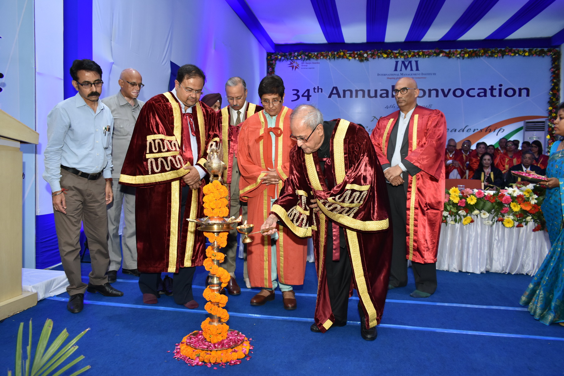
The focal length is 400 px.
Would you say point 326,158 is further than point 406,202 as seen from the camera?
No

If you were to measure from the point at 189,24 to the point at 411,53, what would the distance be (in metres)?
6.78

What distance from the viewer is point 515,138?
428 inches

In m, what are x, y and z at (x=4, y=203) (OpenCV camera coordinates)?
(-2.03, 0.11, 2.95)

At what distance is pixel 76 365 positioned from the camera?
2.31 m

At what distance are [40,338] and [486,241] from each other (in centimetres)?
464

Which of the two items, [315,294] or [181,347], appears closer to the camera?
[181,347]

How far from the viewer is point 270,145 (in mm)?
3516

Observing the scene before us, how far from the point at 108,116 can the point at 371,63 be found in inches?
364

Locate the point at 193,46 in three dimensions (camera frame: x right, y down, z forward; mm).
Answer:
(-1533, -2456, 6996)

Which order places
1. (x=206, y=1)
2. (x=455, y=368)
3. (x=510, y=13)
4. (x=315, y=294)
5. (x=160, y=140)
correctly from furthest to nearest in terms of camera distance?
(x=510, y=13) > (x=206, y=1) > (x=315, y=294) > (x=160, y=140) > (x=455, y=368)

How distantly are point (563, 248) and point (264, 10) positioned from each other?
27.2 ft

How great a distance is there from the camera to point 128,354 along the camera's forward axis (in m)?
2.46

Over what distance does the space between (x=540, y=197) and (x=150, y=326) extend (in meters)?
4.23

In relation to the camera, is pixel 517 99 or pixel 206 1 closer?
pixel 206 1

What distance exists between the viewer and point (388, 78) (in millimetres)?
11203

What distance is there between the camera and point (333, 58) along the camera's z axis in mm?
11570

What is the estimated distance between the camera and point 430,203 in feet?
12.6

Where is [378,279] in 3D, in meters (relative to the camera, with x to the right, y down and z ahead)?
(0.66, 0.62, 2.76)

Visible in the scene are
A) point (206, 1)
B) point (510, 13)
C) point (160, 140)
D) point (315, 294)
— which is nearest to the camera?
point (160, 140)

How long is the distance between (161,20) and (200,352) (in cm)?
506

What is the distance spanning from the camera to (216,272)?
250 cm

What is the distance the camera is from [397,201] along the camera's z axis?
4.00 meters
